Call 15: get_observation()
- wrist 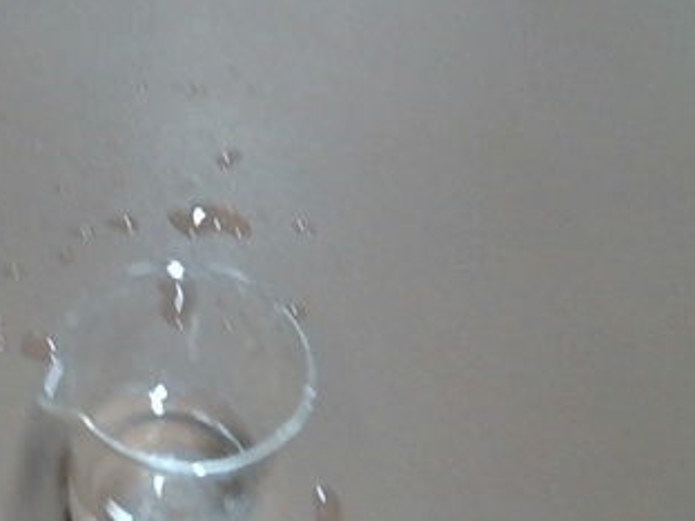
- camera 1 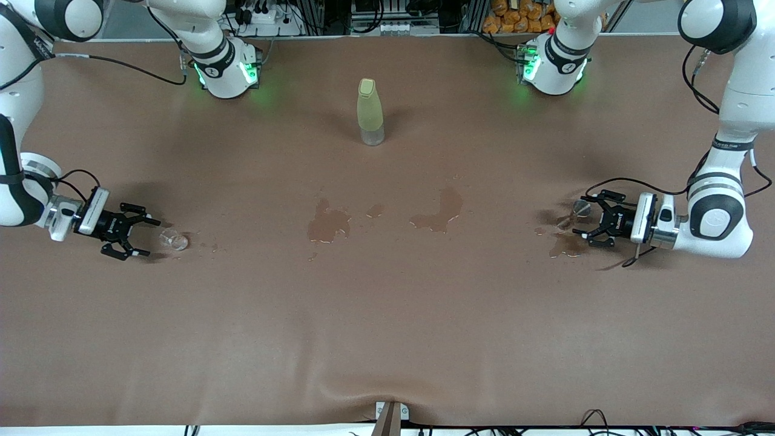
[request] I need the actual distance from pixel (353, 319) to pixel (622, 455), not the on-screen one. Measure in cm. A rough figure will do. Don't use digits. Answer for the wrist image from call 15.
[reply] Nine centimetres
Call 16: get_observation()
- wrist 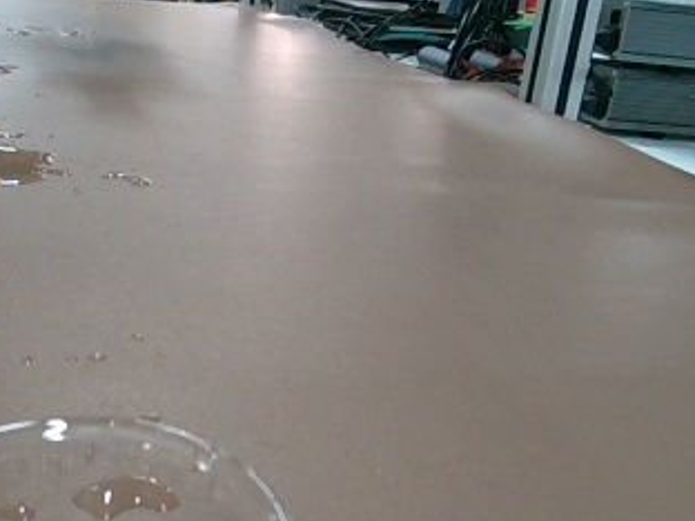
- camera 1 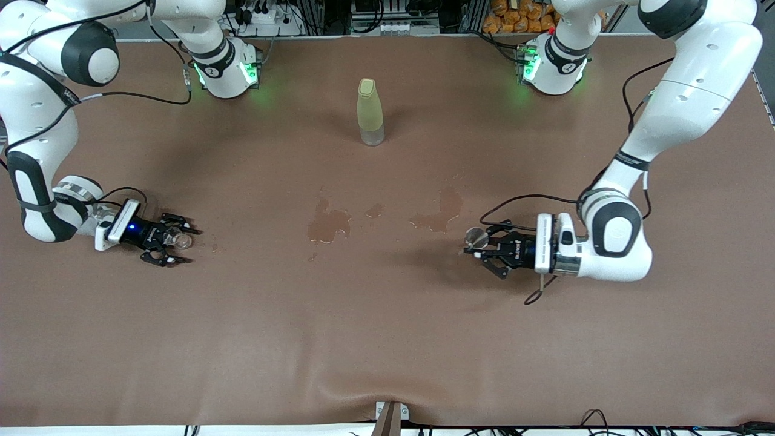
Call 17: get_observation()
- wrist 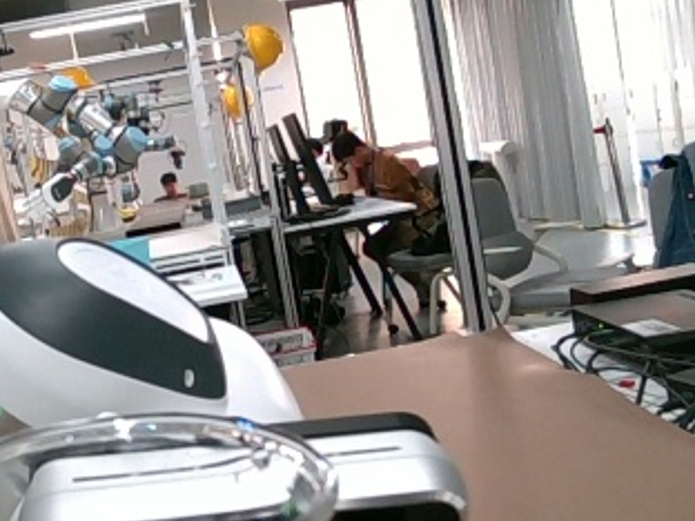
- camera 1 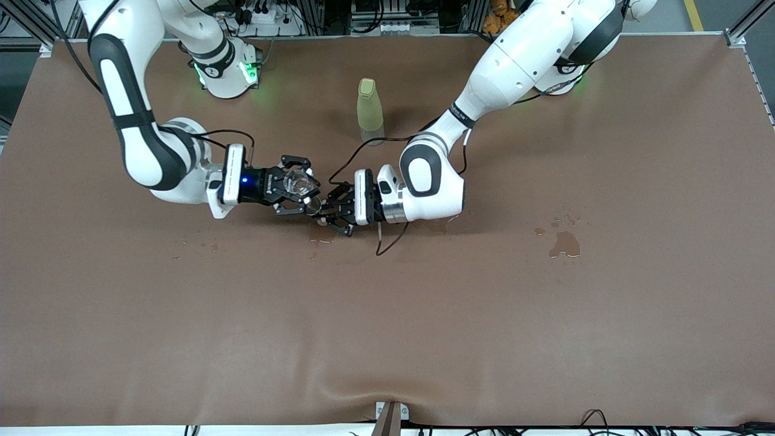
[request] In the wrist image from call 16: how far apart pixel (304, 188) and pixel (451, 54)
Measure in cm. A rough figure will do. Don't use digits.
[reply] Sixty-four centimetres
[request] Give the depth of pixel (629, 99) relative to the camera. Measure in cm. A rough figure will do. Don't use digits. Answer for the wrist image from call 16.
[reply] Eighty-six centimetres
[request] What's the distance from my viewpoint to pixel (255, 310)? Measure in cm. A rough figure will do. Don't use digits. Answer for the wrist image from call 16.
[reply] Thirty-two centimetres
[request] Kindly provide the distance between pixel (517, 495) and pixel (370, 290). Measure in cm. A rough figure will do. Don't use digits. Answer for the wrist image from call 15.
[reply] Eight centimetres
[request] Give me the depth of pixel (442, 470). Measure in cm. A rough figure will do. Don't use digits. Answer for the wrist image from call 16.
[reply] Twenty-four centimetres
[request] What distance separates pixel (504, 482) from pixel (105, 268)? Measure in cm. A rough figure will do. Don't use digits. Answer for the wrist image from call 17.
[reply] Sixty-seven centimetres
